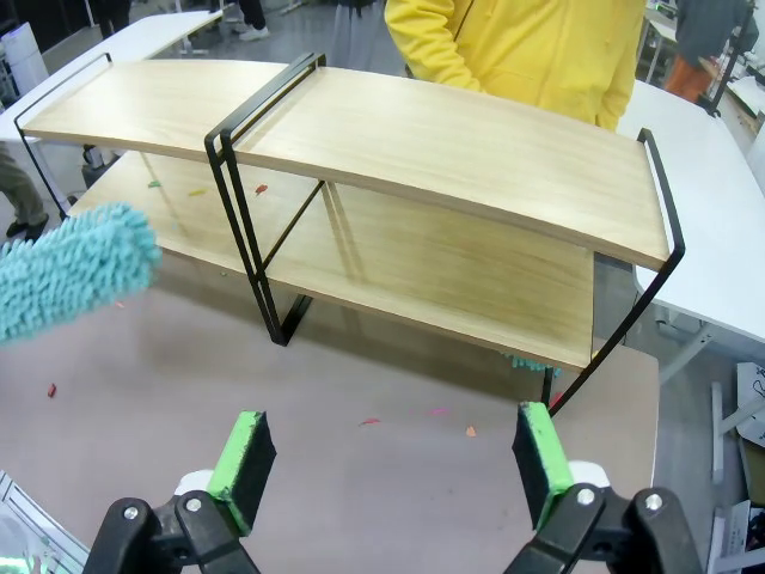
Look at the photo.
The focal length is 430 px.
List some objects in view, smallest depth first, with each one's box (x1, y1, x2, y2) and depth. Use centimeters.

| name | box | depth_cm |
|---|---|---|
| teal microfiber duster | [503, 353, 562, 377] | 59.4 |
| white table | [618, 81, 765, 381] | 87.9 |
| white table | [0, 11, 222, 206] | 147.4 |

